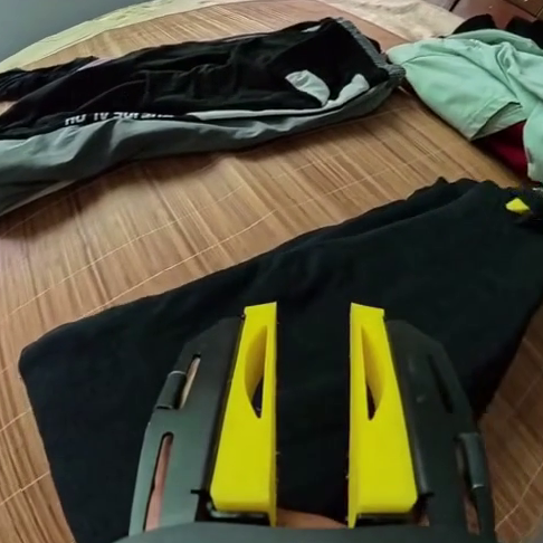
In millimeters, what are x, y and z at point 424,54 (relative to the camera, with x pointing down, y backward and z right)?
(-494, -560, 315)

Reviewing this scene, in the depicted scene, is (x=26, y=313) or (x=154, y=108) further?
(x=154, y=108)

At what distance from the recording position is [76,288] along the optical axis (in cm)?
33.4

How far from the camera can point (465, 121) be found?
0.49m

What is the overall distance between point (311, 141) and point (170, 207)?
241 millimetres

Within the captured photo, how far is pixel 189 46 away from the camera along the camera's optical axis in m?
0.57

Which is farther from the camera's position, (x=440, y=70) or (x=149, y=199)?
(x=440, y=70)

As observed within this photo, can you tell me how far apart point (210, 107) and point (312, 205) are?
23.3 cm

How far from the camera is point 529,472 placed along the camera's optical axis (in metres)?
0.21

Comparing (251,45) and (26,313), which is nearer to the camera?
(26,313)

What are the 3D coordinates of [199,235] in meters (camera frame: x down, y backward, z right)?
(-0.044, -0.376, -0.086)

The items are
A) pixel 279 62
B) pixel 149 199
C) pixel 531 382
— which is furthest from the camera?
pixel 279 62

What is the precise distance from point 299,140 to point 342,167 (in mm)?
85

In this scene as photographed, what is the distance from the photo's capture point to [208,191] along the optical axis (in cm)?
41.3

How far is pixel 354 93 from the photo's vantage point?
0.49 meters

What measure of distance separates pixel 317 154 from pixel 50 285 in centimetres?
40.6

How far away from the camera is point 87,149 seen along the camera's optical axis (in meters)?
0.39

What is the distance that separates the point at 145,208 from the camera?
0.40m

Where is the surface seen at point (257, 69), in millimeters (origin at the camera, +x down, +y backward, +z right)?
(-365, -515, -33)

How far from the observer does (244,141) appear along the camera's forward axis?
17.57 inches

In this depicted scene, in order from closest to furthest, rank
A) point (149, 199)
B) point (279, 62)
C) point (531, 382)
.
1. point (531, 382)
2. point (149, 199)
3. point (279, 62)

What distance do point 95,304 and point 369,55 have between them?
0.64 m

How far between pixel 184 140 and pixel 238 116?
0.09 meters
